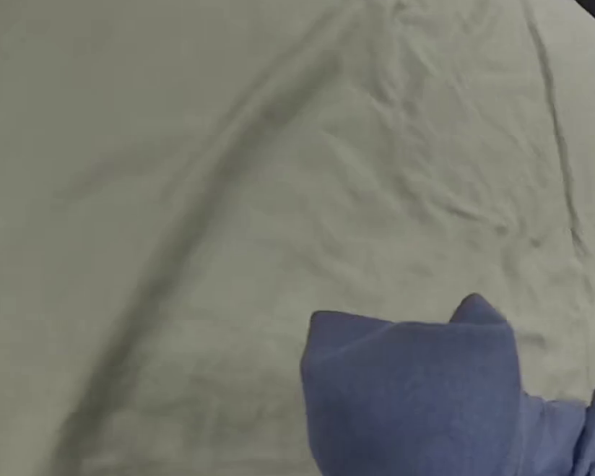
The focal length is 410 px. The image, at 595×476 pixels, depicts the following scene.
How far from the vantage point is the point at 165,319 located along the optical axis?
196mm

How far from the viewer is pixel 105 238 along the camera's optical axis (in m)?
0.203

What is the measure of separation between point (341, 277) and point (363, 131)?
0.115 meters

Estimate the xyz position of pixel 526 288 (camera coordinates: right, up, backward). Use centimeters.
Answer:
(17.5, -3.5, -27.9)

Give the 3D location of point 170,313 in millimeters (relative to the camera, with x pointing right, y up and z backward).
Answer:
(-64, -34, -198)

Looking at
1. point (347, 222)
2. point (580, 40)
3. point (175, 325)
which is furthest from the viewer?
point (580, 40)

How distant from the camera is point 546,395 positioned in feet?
0.795

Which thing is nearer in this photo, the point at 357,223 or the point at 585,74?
the point at 357,223

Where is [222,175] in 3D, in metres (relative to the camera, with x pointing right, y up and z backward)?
(-0.044, 0.036, -0.238)

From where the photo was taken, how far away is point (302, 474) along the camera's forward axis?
0.593ft

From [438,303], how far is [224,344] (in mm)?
135

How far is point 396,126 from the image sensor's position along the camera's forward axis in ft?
0.992

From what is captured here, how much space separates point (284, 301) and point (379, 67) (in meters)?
0.221

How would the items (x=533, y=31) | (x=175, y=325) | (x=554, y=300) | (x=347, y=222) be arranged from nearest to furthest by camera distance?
(x=175, y=325)
(x=347, y=222)
(x=554, y=300)
(x=533, y=31)

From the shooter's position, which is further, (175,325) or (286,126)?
(286,126)

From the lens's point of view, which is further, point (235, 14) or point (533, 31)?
point (533, 31)

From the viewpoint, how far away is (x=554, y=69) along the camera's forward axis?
19.02 inches

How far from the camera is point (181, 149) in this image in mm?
237

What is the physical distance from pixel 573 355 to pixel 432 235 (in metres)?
0.159

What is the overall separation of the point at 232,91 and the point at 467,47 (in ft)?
0.927

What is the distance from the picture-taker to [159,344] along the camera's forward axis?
190 millimetres

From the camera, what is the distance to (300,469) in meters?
0.181

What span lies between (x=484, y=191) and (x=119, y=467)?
30.9 centimetres
